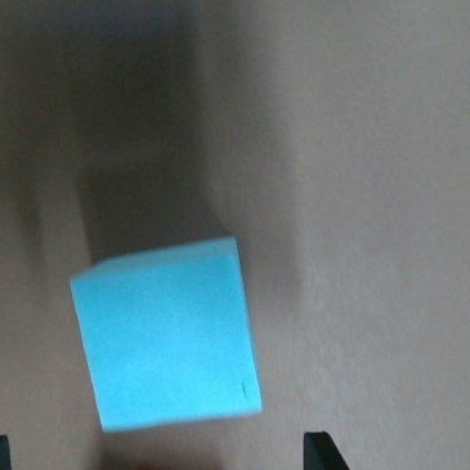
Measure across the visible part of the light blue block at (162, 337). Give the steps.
Physical span ≈ 5.9 cm
Endpoints: (86, 350), (247, 323)
Span in the image = √((247 − 86)² + (350 − 323)²) = 163 px
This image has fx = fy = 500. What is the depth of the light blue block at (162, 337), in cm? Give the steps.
Distance = focal length × physical span / span in the image = 500 × 5.9 / 163 = 18.1 cm
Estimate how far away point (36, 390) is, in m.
0.249
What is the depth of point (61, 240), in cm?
23.7
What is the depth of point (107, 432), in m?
0.249
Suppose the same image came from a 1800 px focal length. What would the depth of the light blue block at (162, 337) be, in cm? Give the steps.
Distance = focal length × physical span / span in the image = 1800 × 5.9 / 163 = 65.2 cm
